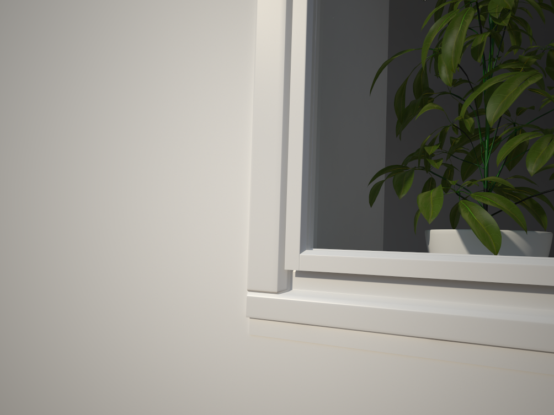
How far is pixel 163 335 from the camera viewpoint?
640 millimetres

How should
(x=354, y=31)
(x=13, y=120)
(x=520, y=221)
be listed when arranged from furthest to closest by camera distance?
(x=354, y=31)
(x=13, y=120)
(x=520, y=221)

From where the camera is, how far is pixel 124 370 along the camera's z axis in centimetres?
67

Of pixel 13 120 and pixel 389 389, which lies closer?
pixel 389 389

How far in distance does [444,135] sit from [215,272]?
37cm

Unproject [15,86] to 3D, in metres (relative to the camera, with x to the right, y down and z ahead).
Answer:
(-0.43, -0.20, 0.82)

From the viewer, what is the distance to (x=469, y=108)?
5277 millimetres

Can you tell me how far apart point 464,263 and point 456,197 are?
16.8ft

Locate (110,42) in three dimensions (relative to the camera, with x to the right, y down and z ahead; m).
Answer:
(-0.24, -0.24, 0.72)

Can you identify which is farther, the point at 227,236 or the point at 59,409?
the point at 59,409

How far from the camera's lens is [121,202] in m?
0.69

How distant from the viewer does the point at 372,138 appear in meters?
1.15

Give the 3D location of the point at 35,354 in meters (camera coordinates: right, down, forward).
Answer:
(-0.38, 0.23, 0.75)

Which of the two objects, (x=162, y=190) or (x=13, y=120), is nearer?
(x=162, y=190)

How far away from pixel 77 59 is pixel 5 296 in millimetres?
397

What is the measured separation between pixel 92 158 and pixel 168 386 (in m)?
0.34

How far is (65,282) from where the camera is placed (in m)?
0.73

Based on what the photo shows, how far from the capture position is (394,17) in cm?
359

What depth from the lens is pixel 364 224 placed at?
1.09 meters

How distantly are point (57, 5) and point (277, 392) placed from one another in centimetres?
67

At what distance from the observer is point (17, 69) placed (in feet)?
2.69

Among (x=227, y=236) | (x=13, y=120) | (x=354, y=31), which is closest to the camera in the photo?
(x=227, y=236)

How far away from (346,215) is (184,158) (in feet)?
1.44
